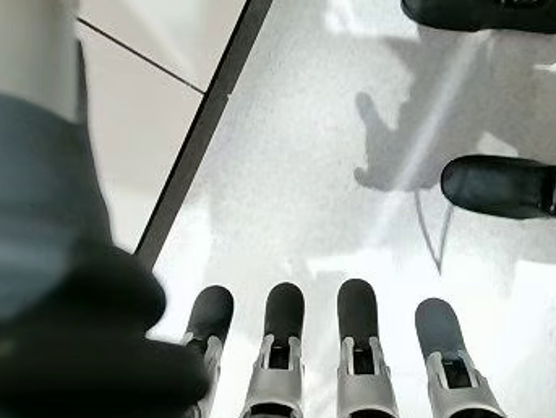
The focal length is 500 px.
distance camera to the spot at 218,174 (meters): 0.610
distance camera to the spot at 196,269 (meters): 0.604
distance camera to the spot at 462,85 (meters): 0.575
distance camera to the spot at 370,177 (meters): 0.582
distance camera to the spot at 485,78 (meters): 0.573
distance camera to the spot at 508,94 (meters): 0.569
